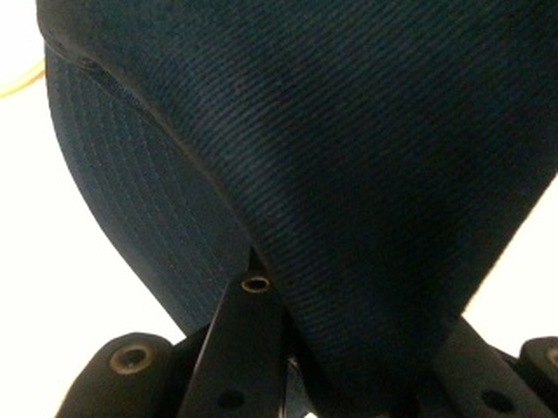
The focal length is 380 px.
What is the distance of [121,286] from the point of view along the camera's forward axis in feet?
0.692

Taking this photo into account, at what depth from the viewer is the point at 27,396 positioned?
0.219m

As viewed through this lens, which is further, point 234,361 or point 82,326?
point 82,326

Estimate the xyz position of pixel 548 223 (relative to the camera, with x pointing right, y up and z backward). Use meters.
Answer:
(0.150, -0.008, -0.212)

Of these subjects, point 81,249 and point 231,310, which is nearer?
point 231,310

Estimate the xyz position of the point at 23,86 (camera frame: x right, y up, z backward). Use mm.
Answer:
(-133, 64, -193)

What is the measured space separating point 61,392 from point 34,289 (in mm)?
64

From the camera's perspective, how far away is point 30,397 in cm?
21.9

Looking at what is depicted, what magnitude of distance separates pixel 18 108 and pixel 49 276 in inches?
3.61

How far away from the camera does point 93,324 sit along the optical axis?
0.701 ft

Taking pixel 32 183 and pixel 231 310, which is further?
pixel 32 183

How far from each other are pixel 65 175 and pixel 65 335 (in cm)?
9.2

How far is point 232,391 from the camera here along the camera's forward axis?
5.4 cm

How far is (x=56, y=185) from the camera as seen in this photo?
201mm

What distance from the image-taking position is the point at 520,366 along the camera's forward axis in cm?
6.3

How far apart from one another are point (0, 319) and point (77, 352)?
4.7 cm

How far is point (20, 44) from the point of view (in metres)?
0.189
